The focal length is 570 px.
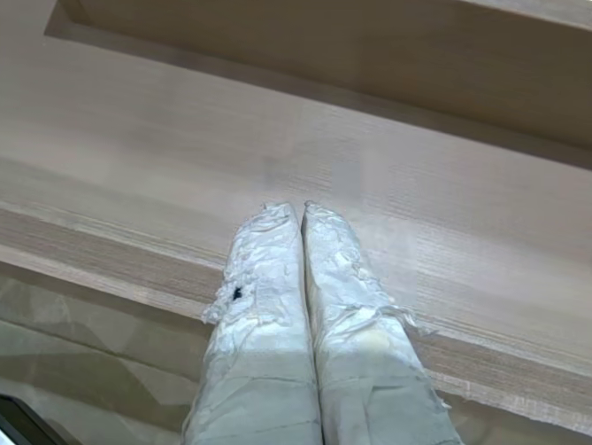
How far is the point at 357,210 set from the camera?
410mm

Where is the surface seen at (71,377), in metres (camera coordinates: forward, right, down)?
(0.597, -0.244, 0.167)

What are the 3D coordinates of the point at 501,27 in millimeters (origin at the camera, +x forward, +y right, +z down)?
(334, 112, -106)

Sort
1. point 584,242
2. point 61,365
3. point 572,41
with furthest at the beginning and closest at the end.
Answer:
point 61,365
point 584,242
point 572,41

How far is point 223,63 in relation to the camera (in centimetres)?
43.3

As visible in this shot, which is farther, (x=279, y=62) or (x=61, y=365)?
(x=61, y=365)

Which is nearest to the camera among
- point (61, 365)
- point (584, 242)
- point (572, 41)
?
point (572, 41)

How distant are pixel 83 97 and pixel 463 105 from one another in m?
0.273

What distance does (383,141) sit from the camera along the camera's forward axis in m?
0.422

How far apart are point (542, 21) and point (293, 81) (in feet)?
0.563

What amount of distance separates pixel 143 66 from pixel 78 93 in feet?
0.172

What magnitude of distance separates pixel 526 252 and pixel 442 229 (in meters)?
0.058

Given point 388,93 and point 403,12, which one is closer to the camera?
point 403,12

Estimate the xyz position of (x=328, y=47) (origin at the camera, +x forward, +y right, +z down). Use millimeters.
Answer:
(389, 20, -114)

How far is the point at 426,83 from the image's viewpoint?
1.312 ft

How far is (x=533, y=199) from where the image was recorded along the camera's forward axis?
416mm

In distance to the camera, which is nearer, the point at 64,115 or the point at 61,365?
the point at 64,115

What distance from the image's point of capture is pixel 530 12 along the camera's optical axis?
321 mm

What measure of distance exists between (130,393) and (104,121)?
31.3 cm

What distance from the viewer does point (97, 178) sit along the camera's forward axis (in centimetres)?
40.8

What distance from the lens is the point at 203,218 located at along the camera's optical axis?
404mm

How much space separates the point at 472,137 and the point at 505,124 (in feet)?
0.079

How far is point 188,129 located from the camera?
419 mm
